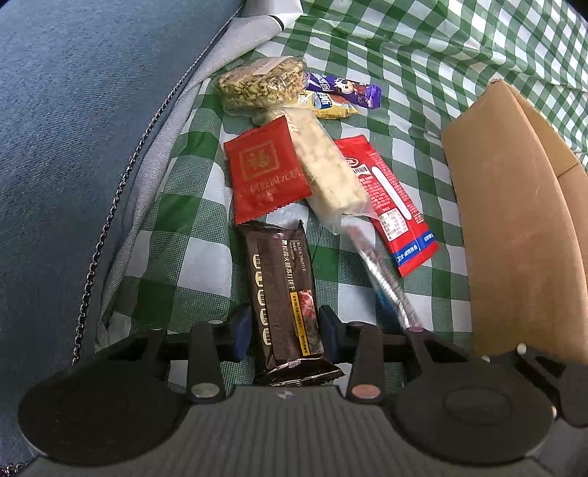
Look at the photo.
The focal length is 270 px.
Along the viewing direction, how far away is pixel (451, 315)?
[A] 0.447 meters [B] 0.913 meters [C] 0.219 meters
C
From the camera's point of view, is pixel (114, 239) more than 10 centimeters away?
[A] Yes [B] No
A
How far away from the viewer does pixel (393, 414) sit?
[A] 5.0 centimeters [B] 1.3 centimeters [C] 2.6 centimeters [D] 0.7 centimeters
A
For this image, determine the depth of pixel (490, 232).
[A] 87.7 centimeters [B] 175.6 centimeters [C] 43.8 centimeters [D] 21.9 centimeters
D
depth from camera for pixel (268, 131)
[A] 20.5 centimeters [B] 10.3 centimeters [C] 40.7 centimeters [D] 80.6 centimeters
A
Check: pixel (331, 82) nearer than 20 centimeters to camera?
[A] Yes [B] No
B
